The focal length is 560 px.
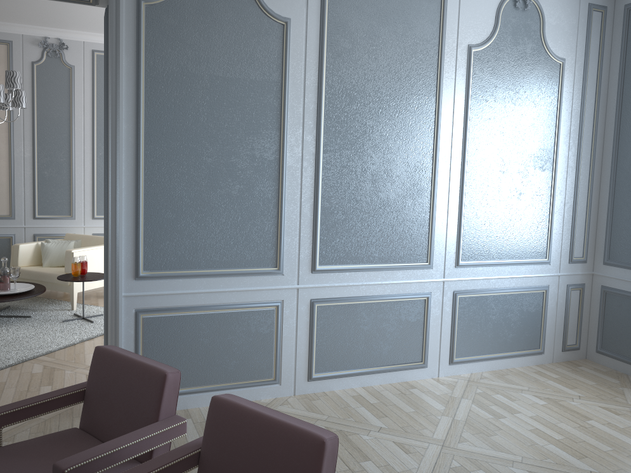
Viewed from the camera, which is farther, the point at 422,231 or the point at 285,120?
the point at 422,231

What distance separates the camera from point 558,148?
394 cm

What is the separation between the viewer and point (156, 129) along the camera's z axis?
2.90m

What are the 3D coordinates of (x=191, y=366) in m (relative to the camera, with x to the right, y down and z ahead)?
(-0.68, 0.72, 3.12)

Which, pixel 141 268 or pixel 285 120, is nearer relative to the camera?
pixel 141 268

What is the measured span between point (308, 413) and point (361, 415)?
296 millimetres

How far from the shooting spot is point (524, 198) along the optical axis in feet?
12.8

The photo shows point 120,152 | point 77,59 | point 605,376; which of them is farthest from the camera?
point 77,59

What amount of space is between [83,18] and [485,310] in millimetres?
4533

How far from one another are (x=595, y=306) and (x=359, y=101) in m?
2.42

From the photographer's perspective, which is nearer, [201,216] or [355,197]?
[201,216]

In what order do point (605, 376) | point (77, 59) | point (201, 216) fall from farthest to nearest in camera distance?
point (77, 59), point (605, 376), point (201, 216)

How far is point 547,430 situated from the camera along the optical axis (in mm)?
3044

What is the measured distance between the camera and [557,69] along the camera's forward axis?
3881 mm

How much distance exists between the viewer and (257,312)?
3.23 m

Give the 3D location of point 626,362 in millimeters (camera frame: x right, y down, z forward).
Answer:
(2184, 887, 3975)

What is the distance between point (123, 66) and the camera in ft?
9.21

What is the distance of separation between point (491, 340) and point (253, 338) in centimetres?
172

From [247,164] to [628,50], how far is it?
2839 mm

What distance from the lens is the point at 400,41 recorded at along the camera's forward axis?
11.1 ft

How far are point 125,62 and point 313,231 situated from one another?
1360mm

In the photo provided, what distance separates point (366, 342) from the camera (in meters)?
3.54

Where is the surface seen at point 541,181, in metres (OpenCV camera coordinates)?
(1.58, -0.38, 3.94)
